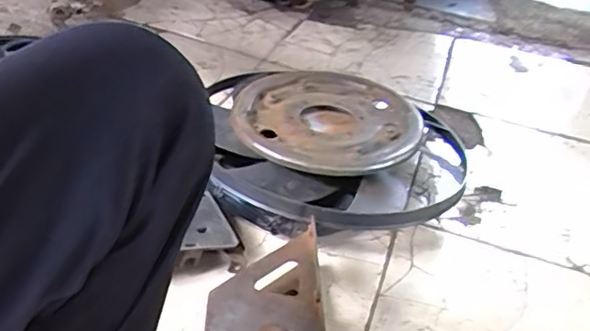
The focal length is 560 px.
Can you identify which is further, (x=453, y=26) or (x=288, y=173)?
(x=453, y=26)

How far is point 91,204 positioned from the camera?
0.979ft

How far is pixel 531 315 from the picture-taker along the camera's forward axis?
2.384 ft

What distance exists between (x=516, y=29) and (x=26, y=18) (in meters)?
1.078

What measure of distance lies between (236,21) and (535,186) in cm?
75.2

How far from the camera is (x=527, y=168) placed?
951 millimetres

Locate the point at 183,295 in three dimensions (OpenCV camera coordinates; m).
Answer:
(-0.140, 0.164, 0.706)

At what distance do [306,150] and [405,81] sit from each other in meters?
0.448

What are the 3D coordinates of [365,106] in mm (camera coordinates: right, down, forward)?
(114, -96, 912)

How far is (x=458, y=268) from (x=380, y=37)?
2.160 ft

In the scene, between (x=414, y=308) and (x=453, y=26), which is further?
(x=453, y=26)

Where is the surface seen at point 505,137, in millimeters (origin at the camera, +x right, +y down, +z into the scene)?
(382, -51, 1020)

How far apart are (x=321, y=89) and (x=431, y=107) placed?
0.249m

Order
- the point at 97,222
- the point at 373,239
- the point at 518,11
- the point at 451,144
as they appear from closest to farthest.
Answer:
the point at 97,222, the point at 373,239, the point at 451,144, the point at 518,11

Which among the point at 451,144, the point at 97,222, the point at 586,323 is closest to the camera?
the point at 97,222

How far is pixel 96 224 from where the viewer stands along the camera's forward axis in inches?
12.01

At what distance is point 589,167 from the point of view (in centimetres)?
94.0

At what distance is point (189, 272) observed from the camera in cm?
73.3

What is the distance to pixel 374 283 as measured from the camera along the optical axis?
2.497ft

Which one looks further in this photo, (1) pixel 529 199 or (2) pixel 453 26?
(2) pixel 453 26

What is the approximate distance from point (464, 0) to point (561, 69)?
0.302m

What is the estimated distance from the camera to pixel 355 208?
716mm

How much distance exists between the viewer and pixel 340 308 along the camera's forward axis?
0.728 meters
